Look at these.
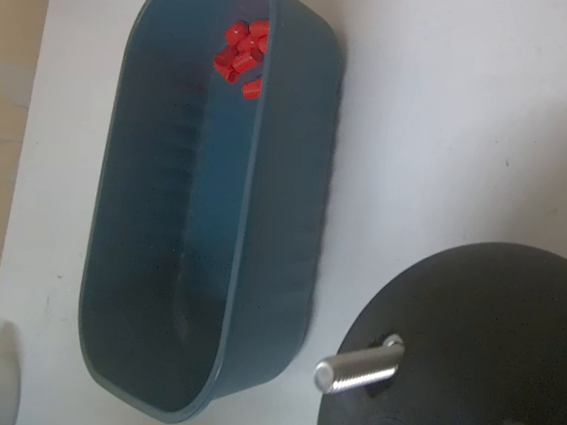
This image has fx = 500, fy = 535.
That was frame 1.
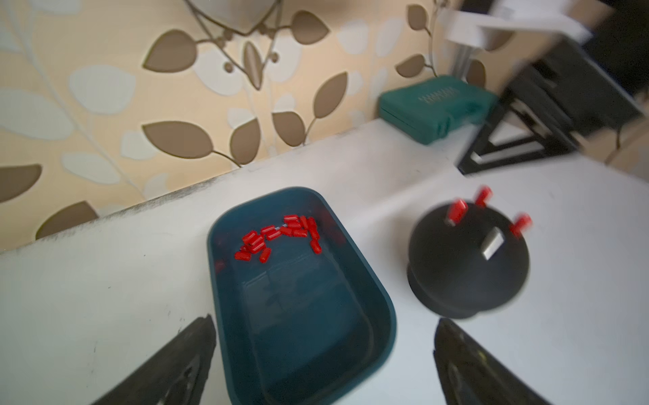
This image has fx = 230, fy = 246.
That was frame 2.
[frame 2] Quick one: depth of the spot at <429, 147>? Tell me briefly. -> I'd estimate 0.513 meters.
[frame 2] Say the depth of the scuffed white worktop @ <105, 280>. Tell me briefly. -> It's roughly 0.332 meters from the lens.
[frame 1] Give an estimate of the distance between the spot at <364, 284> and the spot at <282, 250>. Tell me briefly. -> I'd say 0.050 meters.
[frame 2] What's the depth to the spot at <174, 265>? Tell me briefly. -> 0.343 meters, roughly.
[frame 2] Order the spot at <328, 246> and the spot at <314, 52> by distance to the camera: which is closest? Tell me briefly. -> It's the spot at <328, 246>.
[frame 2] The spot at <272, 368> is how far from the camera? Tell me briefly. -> That's 0.250 meters.
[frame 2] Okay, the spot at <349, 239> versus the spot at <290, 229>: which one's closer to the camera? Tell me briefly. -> Pretty sure it's the spot at <349, 239>.
